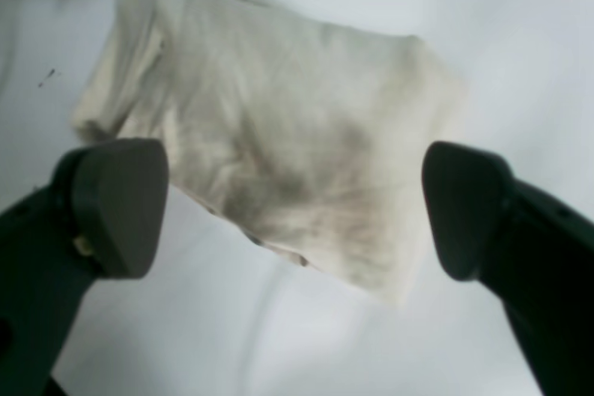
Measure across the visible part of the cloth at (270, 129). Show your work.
Real span ~ 18.7 cm
Endpoints: (237, 224), (310, 19)
Span in the image = sqrt((310 - 237)**2 + (224 - 19)**2) = 218 px
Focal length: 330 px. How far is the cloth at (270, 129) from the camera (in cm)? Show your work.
Depth = focal length * real span / span in the image = 330 * 18.7 / 218 = 28.3 cm
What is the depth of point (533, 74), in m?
0.240
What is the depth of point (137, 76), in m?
0.309
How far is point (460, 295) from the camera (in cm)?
21.6
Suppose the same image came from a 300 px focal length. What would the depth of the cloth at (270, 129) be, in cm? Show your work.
Depth = focal length * real span / span in the image = 300 * 18.7 / 218 = 25.7 cm
